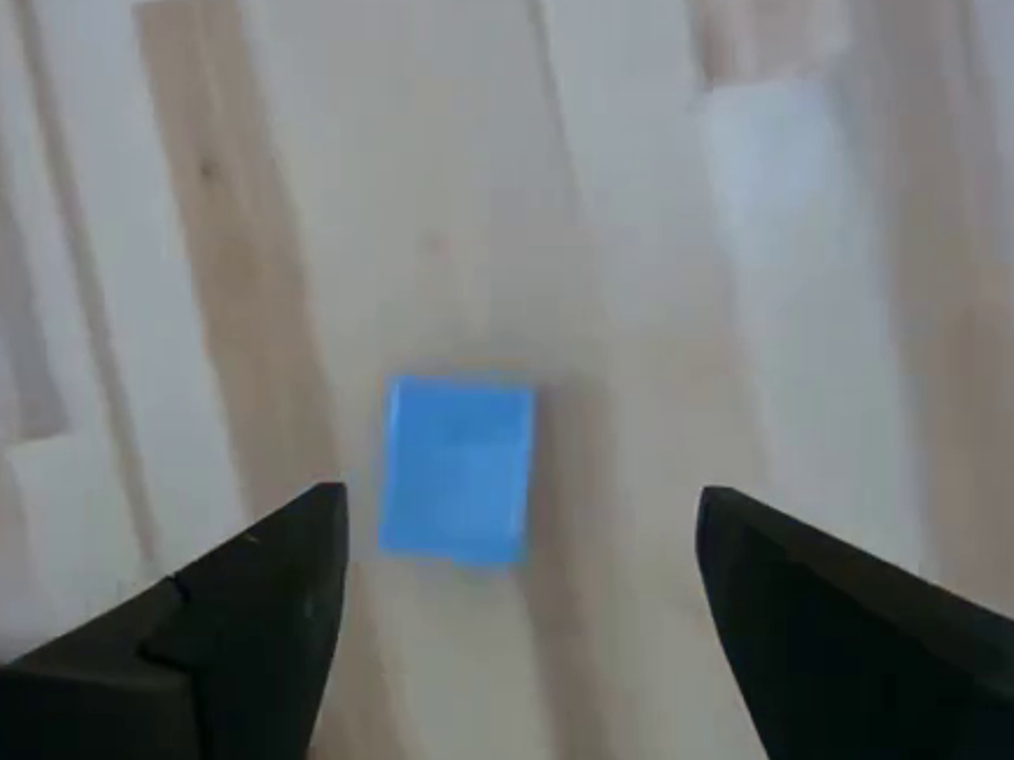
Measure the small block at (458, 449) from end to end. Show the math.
True span ≈ 5.6 cm
Edge pixels: (450, 560), (464, 379)
Span in pixels = √((464 - 450)² + (560 - 379)²) = 182 px
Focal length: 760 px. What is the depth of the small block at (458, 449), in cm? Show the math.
Depth = focal length · true span / span in pixels = 760 · 5.6 / 182 = 23.4 cm
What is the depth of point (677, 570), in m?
0.25
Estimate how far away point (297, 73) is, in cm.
24.9
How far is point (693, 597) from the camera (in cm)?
25.1
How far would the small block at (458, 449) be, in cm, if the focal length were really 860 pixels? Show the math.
Depth = focal length · true span / span in pixels = 860 · 5.6 / 182 = 26.5 cm
